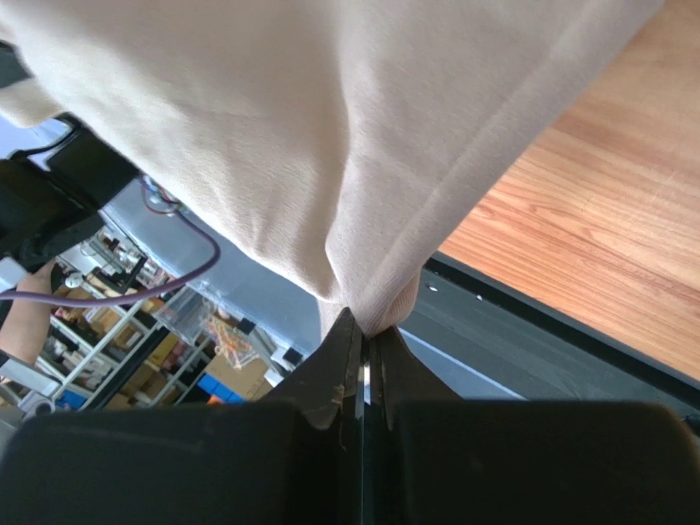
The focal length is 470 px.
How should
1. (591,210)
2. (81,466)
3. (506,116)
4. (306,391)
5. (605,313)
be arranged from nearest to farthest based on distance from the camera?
(81,466) < (306,391) < (506,116) < (591,210) < (605,313)

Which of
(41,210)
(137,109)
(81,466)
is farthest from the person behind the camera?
(41,210)

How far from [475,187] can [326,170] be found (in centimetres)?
4.4

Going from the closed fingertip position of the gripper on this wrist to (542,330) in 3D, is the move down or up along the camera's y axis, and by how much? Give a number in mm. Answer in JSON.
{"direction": "down", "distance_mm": 25}

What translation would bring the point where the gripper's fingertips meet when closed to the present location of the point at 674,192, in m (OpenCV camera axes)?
(0.108, -0.041, 0.009)

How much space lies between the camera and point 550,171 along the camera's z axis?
185 millimetres

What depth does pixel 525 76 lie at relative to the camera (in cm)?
11.9

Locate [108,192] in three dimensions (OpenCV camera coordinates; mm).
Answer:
(-229, -66, 454)

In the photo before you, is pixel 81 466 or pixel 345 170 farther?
pixel 345 170

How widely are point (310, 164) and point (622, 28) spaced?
92 millimetres

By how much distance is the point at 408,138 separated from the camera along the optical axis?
12.4 centimetres

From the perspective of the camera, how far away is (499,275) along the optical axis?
26.8 cm

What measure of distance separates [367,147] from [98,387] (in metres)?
4.80

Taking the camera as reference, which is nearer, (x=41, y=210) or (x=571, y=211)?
(x=571, y=211)

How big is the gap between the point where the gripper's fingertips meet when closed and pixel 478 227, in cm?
11.8

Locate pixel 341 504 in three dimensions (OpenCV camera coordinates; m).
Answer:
(-0.001, 0.034, 0.065)

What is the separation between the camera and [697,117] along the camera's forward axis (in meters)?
0.13

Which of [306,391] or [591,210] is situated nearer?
[306,391]

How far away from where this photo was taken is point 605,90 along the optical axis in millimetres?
145

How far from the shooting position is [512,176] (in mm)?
199

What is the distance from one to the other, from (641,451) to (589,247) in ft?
0.64

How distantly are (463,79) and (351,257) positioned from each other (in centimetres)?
5.5

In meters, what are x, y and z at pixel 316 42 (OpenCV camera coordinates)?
(-0.010, -0.065, 0.139)

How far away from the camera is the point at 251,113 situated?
0.14 m

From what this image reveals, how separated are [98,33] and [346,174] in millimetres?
81

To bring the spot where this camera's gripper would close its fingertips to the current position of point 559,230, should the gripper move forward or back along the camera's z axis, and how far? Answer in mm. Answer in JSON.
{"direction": "forward", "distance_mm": 58}

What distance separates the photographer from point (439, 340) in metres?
0.39
